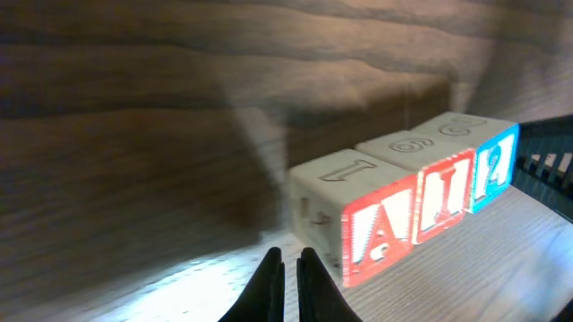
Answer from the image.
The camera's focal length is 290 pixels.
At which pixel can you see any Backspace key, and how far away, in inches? No Backspace key in this image.
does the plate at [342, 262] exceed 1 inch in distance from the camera Plate not found.
